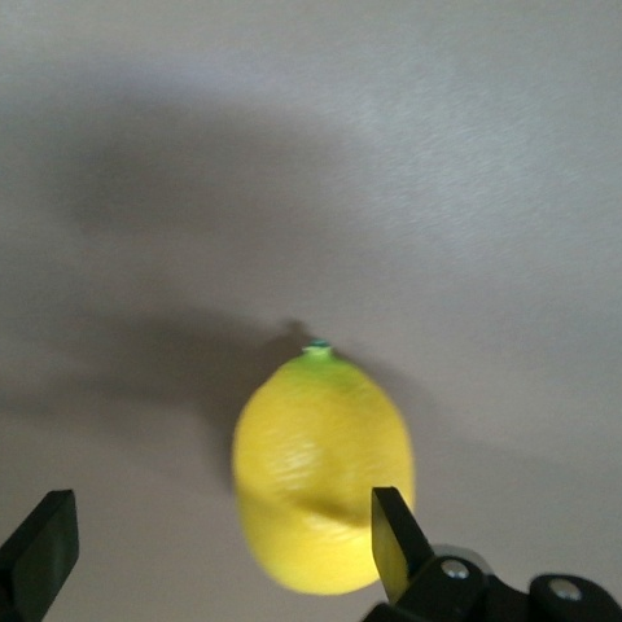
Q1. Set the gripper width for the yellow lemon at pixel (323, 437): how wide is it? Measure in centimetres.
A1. Roughly 5.7 centimetres.

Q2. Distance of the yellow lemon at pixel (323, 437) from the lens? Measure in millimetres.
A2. Roughly 149 millimetres.

